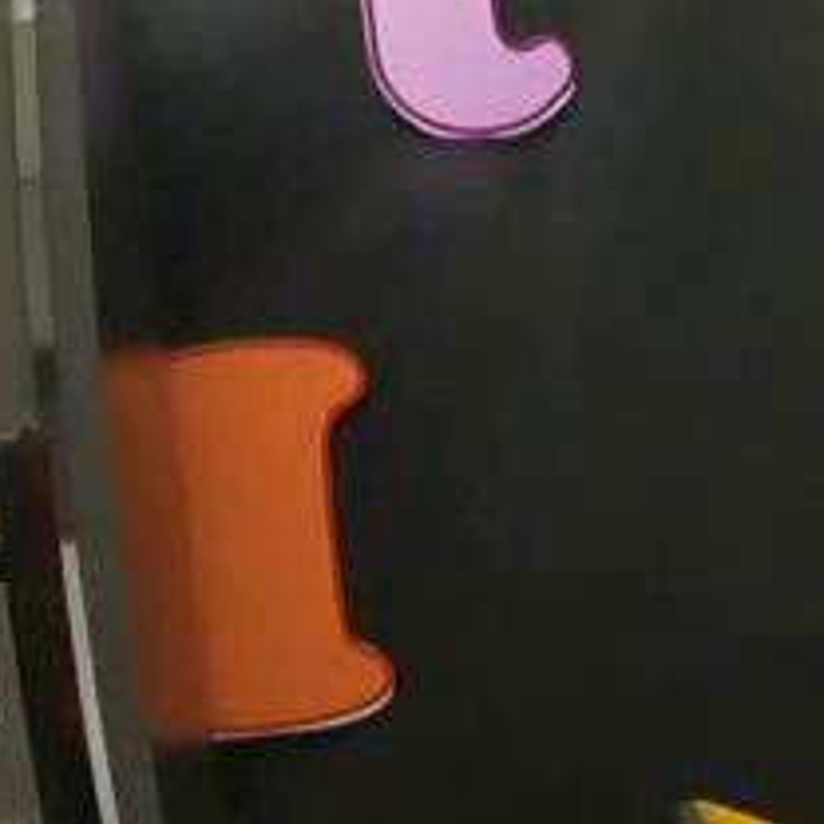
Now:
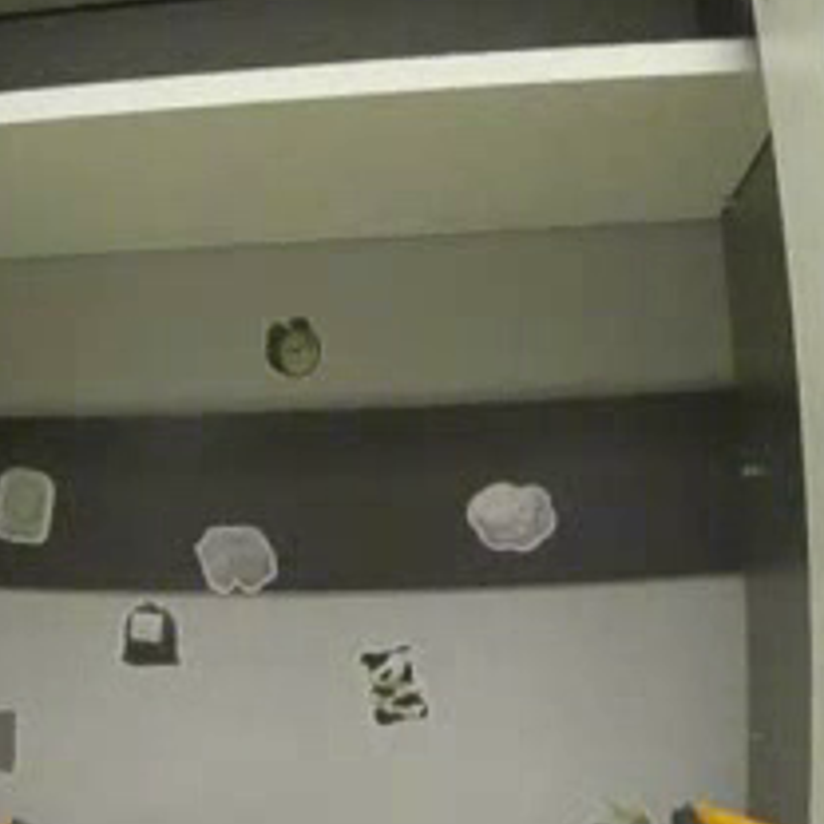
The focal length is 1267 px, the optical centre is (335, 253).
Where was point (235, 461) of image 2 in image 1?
out of view
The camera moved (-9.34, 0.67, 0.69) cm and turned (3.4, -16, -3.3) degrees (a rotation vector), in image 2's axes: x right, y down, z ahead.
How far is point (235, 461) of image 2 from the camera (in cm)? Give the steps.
Same point in image 1: out of view, so can't triangulate
Depth ≈ 44.4 cm
